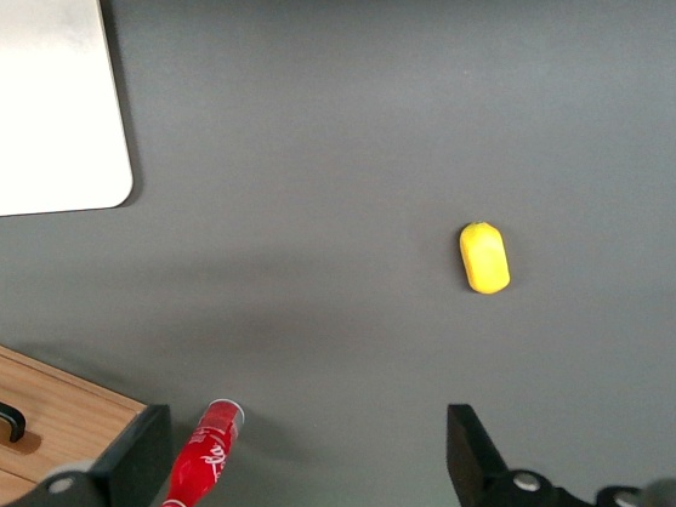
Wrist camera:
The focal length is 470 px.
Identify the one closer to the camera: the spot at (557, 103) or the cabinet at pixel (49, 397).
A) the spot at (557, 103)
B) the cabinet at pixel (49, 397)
A)
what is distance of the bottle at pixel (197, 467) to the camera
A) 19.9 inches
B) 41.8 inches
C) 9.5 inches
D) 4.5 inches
A)
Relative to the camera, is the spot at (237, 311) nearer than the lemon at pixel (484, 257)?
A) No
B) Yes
A)
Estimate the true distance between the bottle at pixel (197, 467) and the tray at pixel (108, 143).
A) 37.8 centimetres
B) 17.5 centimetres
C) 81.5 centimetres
A)
